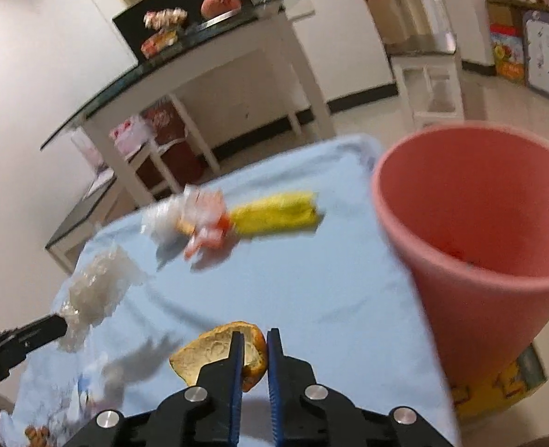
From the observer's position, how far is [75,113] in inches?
20.91

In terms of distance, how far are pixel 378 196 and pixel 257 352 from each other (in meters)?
0.16

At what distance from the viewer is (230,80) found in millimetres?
1716

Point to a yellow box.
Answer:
[503, 384]

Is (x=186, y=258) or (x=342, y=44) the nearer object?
(x=186, y=258)

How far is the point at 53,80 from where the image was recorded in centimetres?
118.8

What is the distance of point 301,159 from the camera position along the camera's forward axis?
0.37 m

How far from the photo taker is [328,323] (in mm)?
183

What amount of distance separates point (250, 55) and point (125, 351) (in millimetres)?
1865

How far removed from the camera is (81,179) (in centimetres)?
132.6

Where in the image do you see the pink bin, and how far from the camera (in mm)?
(486,240), 301 mm

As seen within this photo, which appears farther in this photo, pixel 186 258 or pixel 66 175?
pixel 66 175

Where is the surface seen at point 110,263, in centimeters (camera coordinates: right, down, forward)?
(-12.5, 2.7, 19.1)

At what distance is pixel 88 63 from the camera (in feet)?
4.80

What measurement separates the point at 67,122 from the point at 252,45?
49.6 cm

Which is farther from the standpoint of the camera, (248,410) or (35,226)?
(35,226)

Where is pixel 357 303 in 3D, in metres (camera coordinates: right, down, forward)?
(0.058, 0.053, 0.185)

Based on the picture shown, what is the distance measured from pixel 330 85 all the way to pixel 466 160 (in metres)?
1.79

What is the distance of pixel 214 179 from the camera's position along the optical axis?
70.77 inches
